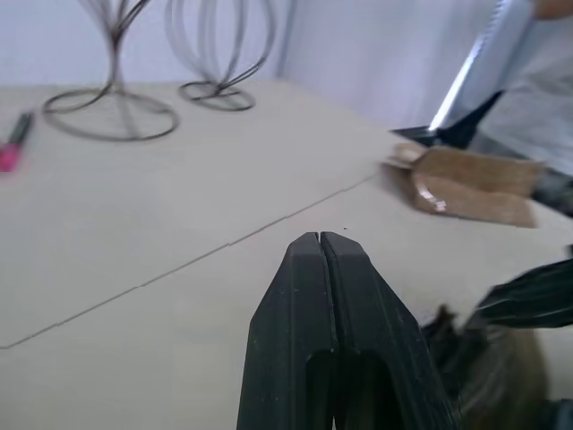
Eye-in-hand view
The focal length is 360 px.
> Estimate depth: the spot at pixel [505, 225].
45.0 cm
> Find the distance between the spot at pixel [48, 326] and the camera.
21.2 cm
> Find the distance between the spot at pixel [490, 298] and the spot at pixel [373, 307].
13.3 cm
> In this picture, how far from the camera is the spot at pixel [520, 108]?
88.9 cm
